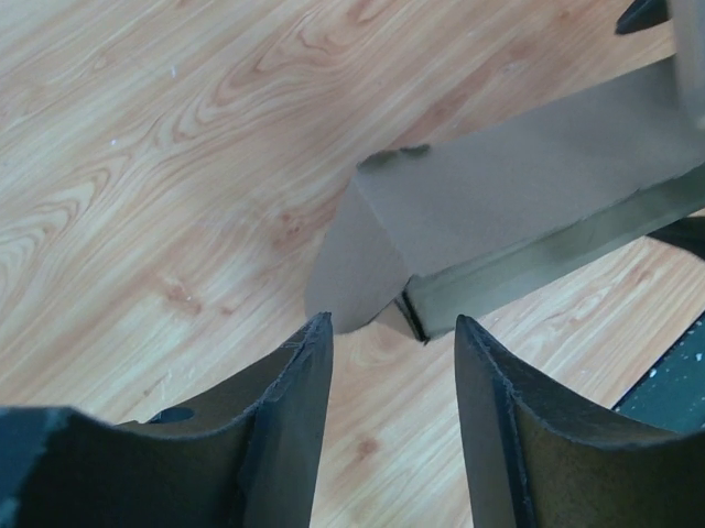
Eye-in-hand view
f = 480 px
**Need depth of the spot at (12, 130) from the camera.**
About 13.3 inches.

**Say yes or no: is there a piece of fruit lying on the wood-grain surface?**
No, there isn't.

**So is the spot at (426, 494) further from the camera than 21 inches, would you say?**
No.

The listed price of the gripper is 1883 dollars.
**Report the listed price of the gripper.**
1883 dollars

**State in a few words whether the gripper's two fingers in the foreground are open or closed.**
Open, with a gap between them.

**Estimate how far from the lens the box @ (550, 176) is.**
About 6.6 inches.

**From the camera's point of view, which is nearer: the spot at (266, 398) or the spot at (204, 70)?**
The spot at (266, 398).

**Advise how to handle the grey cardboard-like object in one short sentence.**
Grip it gently so its thin sides and flap don't bend or crush.

